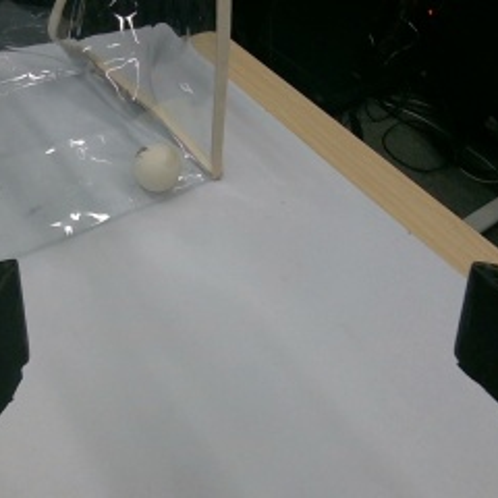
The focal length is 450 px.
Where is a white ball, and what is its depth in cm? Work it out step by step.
Location: (158, 167)
Endpoints: (133, 167), (183, 167)
Size in the image = 183 - 133 = 50 px
Physical size ≈ 4.0 cm
Distance from the camera = focal length · physical size / size in the image = 450 · 4.0 / 50 = 36.0 cm
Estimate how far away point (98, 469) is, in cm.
24.3
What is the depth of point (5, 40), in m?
0.461
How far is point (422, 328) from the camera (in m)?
0.340
